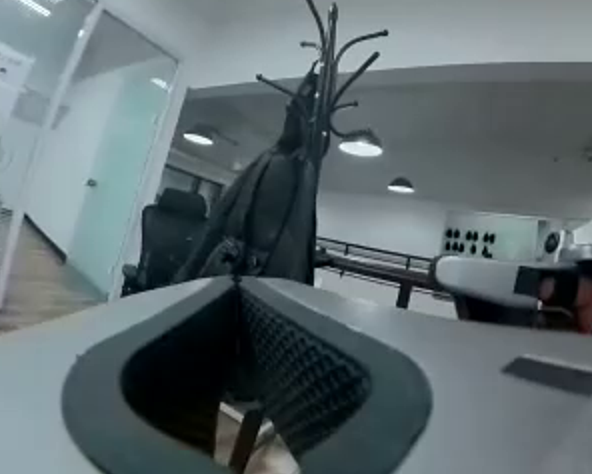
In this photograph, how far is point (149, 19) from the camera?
6.146 feet

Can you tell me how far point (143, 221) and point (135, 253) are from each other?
27.44 inches

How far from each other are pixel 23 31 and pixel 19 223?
133.0 centimetres

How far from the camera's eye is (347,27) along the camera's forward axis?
1.856 meters

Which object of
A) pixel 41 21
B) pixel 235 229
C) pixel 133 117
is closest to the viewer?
pixel 235 229

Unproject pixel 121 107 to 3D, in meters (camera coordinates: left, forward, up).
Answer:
(1.695, 2.404, 1.180)

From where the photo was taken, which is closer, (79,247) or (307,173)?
(307,173)

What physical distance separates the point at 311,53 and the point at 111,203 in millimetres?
2224

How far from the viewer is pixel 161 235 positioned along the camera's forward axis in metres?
1.977

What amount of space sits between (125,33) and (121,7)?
0.748 ft

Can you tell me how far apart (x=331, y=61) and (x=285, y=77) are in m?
1.510

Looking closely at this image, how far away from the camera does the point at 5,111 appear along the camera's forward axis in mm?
1236

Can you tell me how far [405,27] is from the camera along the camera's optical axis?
166.8cm

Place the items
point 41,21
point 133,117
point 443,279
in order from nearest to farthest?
point 443,279 < point 41,21 < point 133,117

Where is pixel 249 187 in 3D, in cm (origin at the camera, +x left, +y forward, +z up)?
(9.6, 61.5, 10.0)

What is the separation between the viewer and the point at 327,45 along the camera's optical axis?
0.709m

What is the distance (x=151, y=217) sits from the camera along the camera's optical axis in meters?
1.958

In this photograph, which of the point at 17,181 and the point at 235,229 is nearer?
the point at 235,229

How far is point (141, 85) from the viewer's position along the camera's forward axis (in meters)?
2.335

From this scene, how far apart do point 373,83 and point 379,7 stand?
0.592 metres

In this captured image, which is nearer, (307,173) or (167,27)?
(307,173)

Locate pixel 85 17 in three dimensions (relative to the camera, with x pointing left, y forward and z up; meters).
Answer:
(1.531, 1.437, 1.515)

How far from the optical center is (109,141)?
254.0 cm
